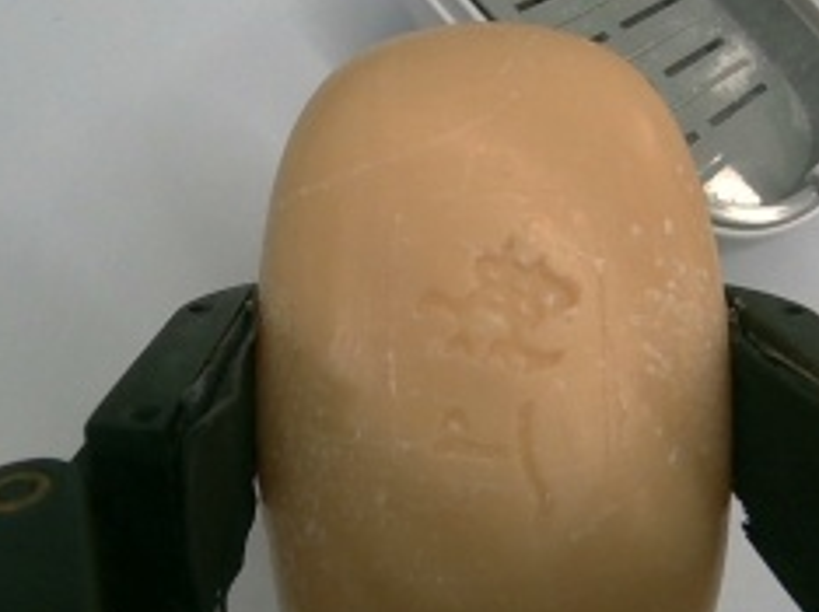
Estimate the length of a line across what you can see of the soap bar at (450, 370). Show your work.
Actual size: about 4.9 cm
Edges: (260, 370), (726, 370)
Apparent size = 726 - 260 = 466 px
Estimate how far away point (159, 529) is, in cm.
6.8
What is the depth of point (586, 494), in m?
0.07
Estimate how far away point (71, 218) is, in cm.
20.2
